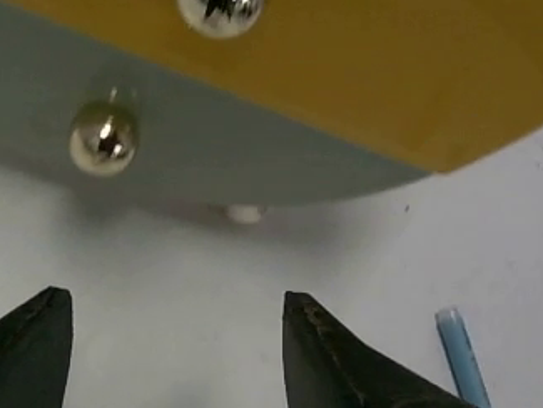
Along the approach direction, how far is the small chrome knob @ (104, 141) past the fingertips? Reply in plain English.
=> The fingertips would draw level with the small chrome knob @ (104, 141) after a forward move of 0.067m.
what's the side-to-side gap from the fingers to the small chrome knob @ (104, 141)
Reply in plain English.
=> The side-to-side move that centers the gripper on the small chrome knob @ (104, 141) is 0.024m to the left.
